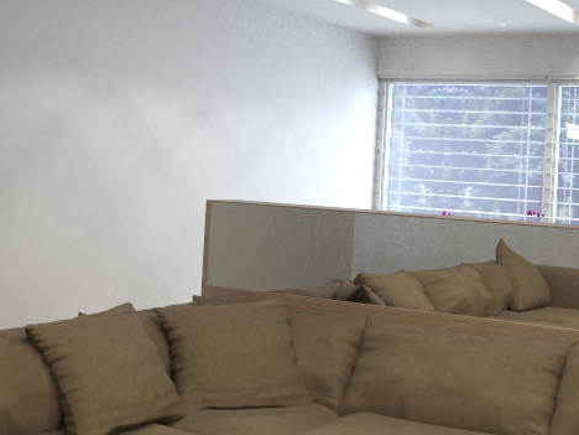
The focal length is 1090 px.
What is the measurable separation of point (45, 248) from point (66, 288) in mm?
350

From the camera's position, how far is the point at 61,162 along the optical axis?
719 cm

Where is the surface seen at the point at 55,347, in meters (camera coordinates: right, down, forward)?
(-0.64, 0.35, 3.05)

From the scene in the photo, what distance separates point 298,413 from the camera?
344 centimetres

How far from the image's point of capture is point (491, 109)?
34.6 ft

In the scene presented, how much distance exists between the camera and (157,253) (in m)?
8.15

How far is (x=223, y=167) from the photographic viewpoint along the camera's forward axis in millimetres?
8795

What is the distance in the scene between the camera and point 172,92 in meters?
8.15

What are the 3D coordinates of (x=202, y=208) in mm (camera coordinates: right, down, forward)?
(-681, -72, 8590)

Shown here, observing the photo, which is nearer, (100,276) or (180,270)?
(100,276)

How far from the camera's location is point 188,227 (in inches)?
333

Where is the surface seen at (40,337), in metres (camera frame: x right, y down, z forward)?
(-0.68, 0.32, 3.04)

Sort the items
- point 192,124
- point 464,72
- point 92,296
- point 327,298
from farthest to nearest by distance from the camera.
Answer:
point 464,72 > point 192,124 > point 92,296 > point 327,298

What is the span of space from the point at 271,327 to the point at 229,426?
1.46ft

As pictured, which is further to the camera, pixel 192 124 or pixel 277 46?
pixel 277 46

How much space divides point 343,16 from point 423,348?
6582 millimetres

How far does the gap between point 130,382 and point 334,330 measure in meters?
0.79

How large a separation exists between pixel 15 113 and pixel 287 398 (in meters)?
3.91

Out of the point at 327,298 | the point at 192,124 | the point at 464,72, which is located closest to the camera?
the point at 327,298

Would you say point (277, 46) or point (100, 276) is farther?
point (277, 46)

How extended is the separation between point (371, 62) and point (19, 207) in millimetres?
4959

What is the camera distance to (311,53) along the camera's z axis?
388 inches

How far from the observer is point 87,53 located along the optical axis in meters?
7.31
